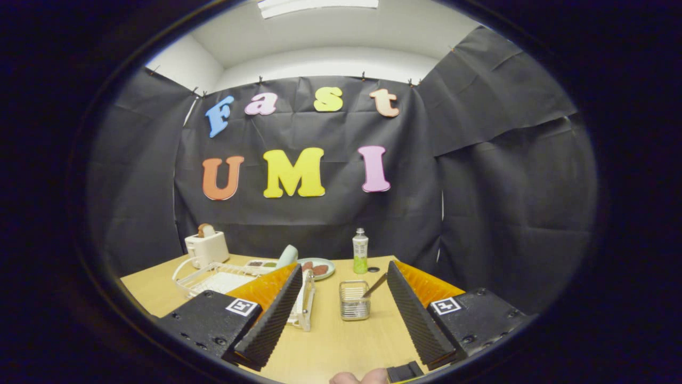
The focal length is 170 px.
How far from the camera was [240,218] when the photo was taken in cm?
86.8

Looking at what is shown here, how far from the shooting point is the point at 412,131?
995mm

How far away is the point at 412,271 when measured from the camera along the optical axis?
0.115m

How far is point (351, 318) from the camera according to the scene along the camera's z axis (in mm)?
310

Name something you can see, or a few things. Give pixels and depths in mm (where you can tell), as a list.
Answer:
- green-labelled bottle (359, 250): 624 mm
- small tray (256, 265): 637 mm
- spoon (375, 285)
- small wire basket (355, 300)
- white dish rack (212, 277): 419 mm
- wooden table (160, 295)

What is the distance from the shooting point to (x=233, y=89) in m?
0.877

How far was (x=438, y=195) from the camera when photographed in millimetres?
950

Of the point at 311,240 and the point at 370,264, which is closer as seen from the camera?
the point at 370,264

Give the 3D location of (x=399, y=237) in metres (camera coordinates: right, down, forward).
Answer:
(0.317, 0.272, 0.952)

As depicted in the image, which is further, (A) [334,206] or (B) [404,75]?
(B) [404,75]

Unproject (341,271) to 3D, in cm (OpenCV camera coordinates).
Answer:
(-1.7, 35.2, 64.9)

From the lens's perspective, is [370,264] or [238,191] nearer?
[370,264]

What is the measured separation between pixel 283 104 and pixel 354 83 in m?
0.564

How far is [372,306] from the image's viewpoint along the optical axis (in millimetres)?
374

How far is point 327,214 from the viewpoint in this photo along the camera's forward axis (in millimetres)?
926

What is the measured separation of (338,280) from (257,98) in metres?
1.357

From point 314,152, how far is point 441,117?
33.57 inches

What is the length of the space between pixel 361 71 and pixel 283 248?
1620mm
